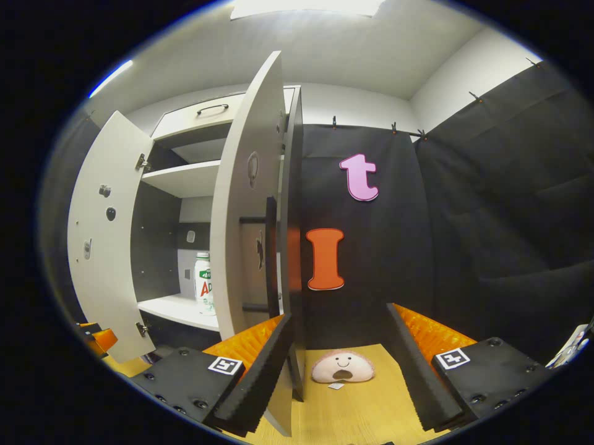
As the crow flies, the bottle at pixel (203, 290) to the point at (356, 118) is 61.3 in.
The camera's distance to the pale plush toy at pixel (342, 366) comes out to 19.5 in.
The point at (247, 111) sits 7.0 in from the camera.
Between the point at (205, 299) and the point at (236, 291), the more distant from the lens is the point at (205, 299).
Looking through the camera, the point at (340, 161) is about 33.5 in away.
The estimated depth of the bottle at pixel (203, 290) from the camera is 18.8 in.
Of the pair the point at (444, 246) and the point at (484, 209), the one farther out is the point at (444, 246).
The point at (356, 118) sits 50.7 in from the camera.
